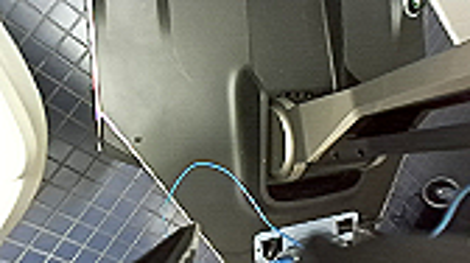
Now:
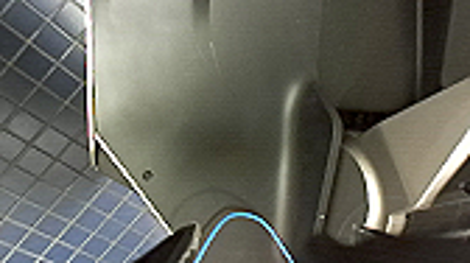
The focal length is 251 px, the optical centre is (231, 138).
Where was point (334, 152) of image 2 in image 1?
[264, 111]
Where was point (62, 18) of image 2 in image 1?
[64, 49]
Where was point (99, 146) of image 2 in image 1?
[103, 121]
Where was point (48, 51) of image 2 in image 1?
[53, 76]
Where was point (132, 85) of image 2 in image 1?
[124, 78]
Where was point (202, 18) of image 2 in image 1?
[167, 32]
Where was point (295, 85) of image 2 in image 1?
[234, 71]
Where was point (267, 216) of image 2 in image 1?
[227, 167]
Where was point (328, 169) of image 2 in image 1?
[262, 123]
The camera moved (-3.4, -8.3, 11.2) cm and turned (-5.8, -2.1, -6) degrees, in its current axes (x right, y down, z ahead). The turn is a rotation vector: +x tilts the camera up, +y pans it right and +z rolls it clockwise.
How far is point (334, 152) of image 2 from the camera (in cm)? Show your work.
Same point in image 1: (264, 111)
Lens distortion: small
Corrected for the turn = (264, 111) rotated by (5.8, 2.1, 6) degrees = (278, 89)
Parallax in y = 89 - 152 = -63 px
Pixels from centre = 89 - 138 = -49 px
Depth = (focal length * move down - pixels from centre * move ahead) / parallax = (251 * (-8.3) - (-49) * 11.2) / (-63) = (-2083.3 - (-548.8)) / (-63) = -1534.5 / (-63) = 24.4 cm
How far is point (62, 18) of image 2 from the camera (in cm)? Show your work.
Same point in image 1: (64, 49)
Lens distortion: small
Corrected for the turn = (64, 49) rotated by (5.8, 2.1, 6) degrees = (81, 5)
Parallax in x = 81 - 62 = 19 px
Pixels from centre = 81 - 231 = -150 px
Depth = (focal length * move right - pixels from centre * move ahead) / parallax = (251 * (-3.4) - (-150) * 11.2) / 19 = (-853.4 - (-1680)) / 19 = 826.6 / 19 = 43.5 cm
